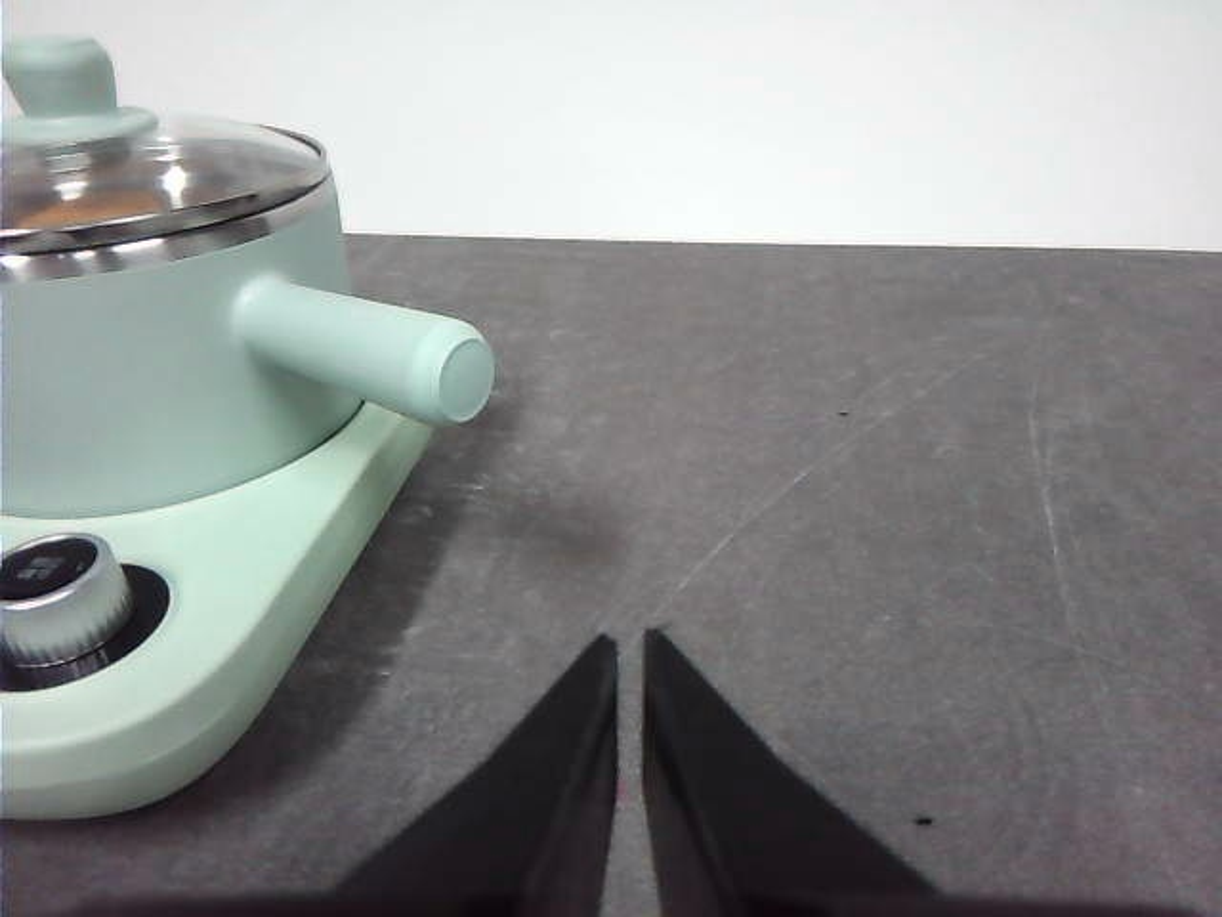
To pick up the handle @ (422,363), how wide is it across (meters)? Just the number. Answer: 0.027
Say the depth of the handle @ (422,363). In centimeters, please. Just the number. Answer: 24.0
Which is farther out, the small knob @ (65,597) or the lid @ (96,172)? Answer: lid
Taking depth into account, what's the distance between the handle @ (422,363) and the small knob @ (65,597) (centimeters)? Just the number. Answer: 10.8
